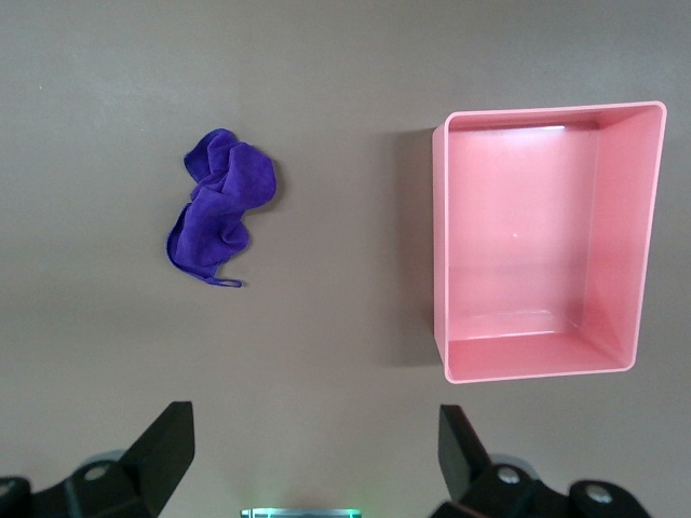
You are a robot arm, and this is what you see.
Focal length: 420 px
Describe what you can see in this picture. A crumpled purple cloth lies on a plain grey surface to the left of an empty pink rectangular bin. Two dark gripper fingers reach in from the bottom corners, and a thin strip with a green-blue glow shows at the bottom edge between them.
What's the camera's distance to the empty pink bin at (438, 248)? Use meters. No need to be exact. 0.53 m from the camera.
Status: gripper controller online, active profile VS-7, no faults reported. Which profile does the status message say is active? VS-7
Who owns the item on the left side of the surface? The photo doesn't show who owns it, so I can't tell.
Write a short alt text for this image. A crumpled purple cloth and an empty pink bin on a grey surface, seen from above by a gripper camera.
